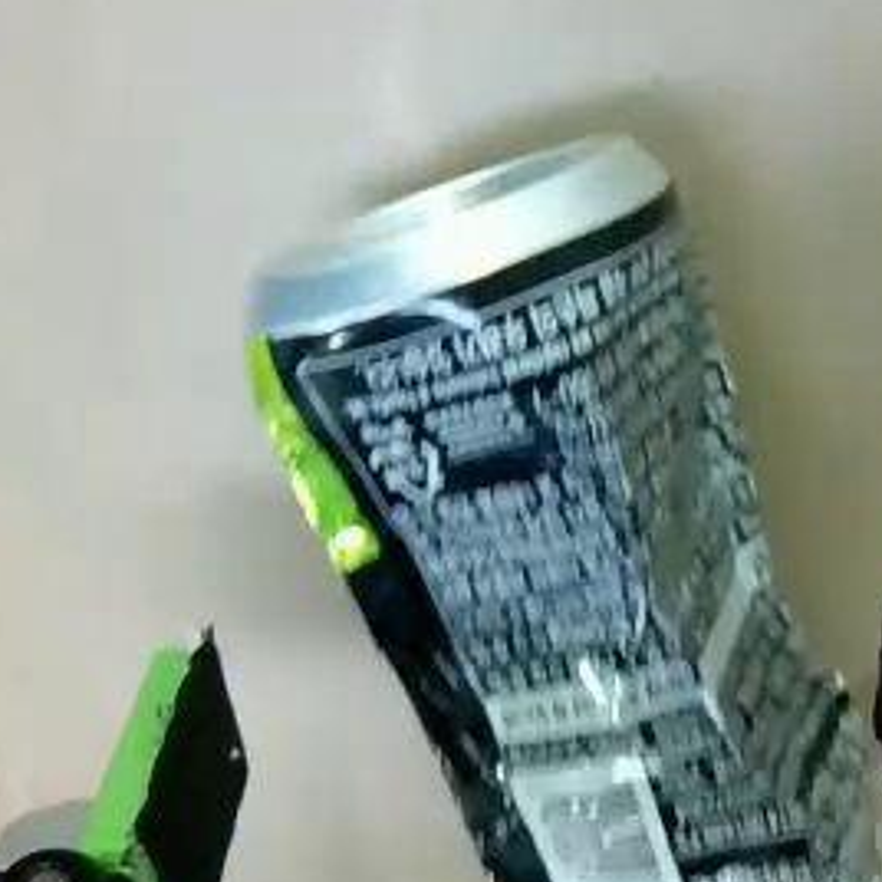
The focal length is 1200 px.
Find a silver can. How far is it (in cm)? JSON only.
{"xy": [541, 580], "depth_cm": 12.5}
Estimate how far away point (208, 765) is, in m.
0.129
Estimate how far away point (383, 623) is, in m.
0.134
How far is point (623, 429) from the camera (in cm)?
12.1
